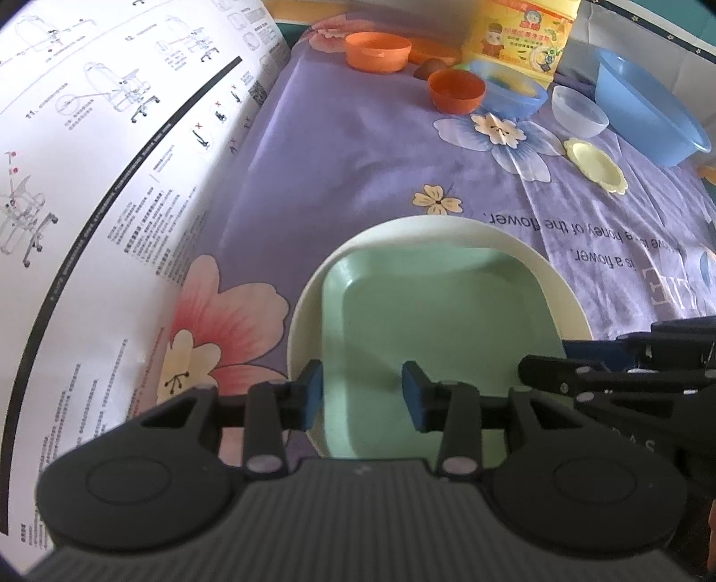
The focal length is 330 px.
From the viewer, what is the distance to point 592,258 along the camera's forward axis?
0.789ft

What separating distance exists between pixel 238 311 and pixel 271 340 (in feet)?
0.103

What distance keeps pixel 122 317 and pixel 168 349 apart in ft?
0.146

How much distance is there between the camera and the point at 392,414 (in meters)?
0.156

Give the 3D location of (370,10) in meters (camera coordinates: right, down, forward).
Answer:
(0.016, -0.466, 0.415)

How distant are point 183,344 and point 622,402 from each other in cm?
23.8

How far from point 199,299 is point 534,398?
208 mm

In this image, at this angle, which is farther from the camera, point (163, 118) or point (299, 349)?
point (163, 118)

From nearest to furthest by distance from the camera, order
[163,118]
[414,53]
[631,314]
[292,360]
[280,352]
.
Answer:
[292,360]
[280,352]
[631,314]
[163,118]
[414,53]

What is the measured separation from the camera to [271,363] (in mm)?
191

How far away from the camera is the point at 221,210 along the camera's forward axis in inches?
9.82

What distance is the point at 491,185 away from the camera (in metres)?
0.276

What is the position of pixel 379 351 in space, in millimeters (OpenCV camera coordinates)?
(10, 33, 174)

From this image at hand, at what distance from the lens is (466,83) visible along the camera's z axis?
0.321 meters

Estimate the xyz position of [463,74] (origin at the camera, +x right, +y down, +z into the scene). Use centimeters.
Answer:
(12.0, -24.9, 31.8)

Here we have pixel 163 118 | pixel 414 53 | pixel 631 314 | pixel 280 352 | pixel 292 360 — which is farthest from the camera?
pixel 414 53

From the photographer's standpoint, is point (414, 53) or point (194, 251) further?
point (414, 53)

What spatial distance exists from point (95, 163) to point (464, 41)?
0.493 m

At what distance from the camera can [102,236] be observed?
7.36 inches

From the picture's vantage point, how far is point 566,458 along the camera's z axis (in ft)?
0.177

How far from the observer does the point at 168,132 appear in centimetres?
24.5

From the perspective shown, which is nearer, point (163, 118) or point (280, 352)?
point (280, 352)

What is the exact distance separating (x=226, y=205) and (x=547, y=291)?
0.250 meters
